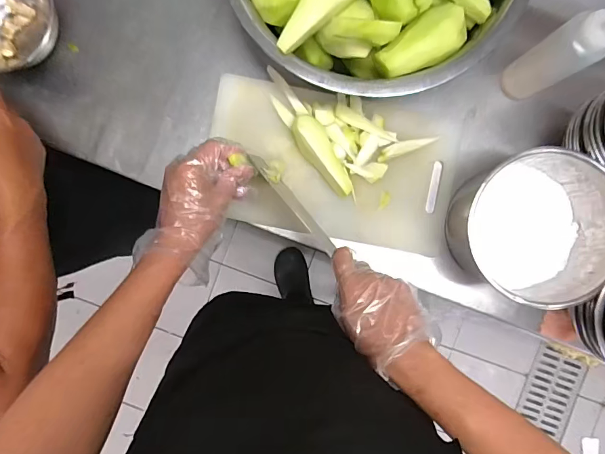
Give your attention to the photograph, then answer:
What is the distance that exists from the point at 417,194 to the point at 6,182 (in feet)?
1.73

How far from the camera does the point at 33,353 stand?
1.438ft

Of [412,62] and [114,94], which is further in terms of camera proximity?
[114,94]

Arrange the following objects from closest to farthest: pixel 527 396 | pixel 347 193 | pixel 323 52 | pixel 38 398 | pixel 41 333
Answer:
pixel 38 398 → pixel 41 333 → pixel 323 52 → pixel 347 193 → pixel 527 396

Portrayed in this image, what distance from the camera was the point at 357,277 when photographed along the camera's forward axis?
0.43 meters

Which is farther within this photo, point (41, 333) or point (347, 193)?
point (347, 193)

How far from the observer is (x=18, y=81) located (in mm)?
597

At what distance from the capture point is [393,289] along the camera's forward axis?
0.43 metres

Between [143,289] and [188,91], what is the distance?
0.34 m

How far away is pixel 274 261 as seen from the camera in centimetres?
147.5

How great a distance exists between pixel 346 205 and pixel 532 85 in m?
0.30

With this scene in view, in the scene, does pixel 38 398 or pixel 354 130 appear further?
pixel 354 130

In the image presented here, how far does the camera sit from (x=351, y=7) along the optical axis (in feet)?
1.56

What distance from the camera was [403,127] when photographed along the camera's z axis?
59.7cm

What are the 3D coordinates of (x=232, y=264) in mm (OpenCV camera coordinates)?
(-261, 140, 1467)

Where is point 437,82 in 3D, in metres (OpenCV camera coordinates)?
(0.163, -0.175, 0.472)

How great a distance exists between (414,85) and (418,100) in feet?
0.43

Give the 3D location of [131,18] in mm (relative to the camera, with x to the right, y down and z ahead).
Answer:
(-261, -317, 597)

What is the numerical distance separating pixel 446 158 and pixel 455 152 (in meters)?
0.02

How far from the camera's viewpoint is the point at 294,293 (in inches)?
50.79

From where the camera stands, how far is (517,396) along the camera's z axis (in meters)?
1.58

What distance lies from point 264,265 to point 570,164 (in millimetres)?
1101

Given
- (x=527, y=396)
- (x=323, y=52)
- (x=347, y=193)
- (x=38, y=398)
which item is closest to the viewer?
(x=38, y=398)
